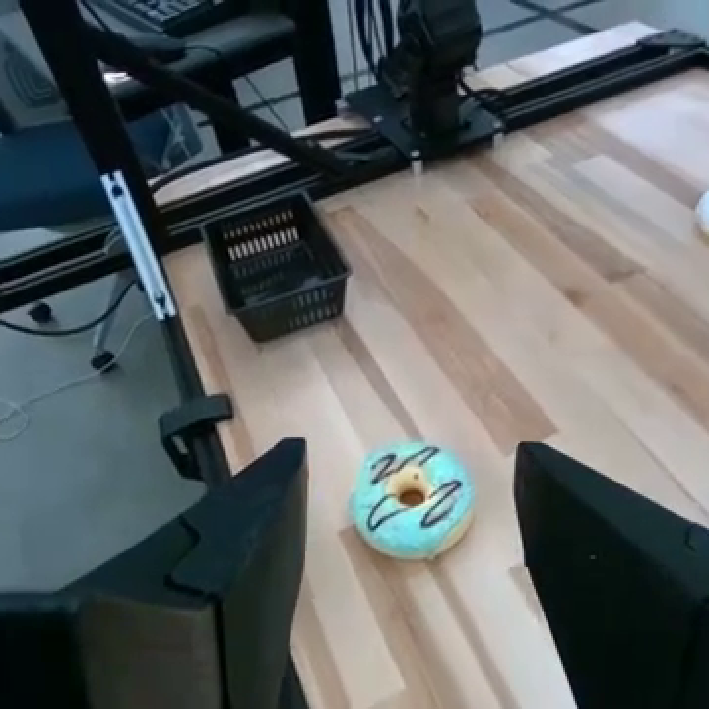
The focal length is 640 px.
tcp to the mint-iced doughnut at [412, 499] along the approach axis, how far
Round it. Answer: 0.27 m
